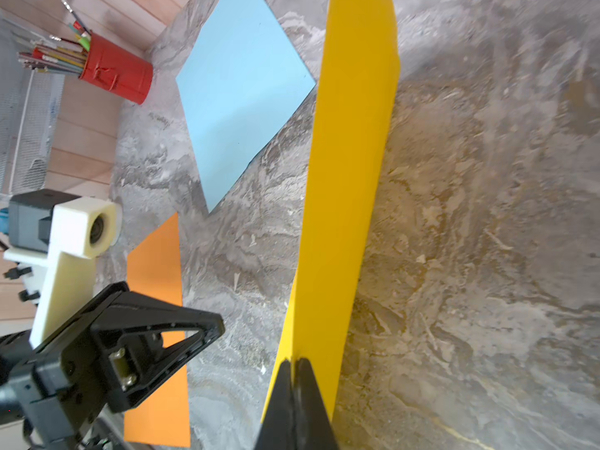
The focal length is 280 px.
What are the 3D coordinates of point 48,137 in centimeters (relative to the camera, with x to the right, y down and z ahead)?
(-55.7, -18.1, 60.2)

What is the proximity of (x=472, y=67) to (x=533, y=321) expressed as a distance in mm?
157

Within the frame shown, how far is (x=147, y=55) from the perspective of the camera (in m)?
0.667

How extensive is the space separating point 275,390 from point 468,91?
0.693 feet

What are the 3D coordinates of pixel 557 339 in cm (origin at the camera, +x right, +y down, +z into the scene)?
(13.6, 5.7, 14.9)

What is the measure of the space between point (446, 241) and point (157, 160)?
531 mm

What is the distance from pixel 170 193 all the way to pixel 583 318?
510 mm

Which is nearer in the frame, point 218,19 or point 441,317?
point 441,317

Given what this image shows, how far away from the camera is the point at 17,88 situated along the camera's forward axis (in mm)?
572

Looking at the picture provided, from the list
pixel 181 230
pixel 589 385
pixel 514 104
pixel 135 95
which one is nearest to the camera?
pixel 589 385

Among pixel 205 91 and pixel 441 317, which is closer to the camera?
pixel 441 317

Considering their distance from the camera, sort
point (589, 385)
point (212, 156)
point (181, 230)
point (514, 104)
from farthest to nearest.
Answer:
point (181, 230), point (212, 156), point (514, 104), point (589, 385)

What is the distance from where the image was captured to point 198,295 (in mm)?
381

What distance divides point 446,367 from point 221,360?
0.808 feet

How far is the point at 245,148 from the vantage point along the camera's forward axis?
13.83 inches

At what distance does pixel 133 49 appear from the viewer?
2.196ft

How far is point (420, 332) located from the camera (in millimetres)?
193

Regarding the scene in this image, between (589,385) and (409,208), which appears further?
(409,208)

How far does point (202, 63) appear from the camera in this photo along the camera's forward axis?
1.520ft

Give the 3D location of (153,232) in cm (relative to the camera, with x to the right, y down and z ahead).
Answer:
(-26.8, 1.2, 50.4)

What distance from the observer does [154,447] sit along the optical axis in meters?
0.407

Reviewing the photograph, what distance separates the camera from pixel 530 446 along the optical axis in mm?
152

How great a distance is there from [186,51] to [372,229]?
1.643 ft
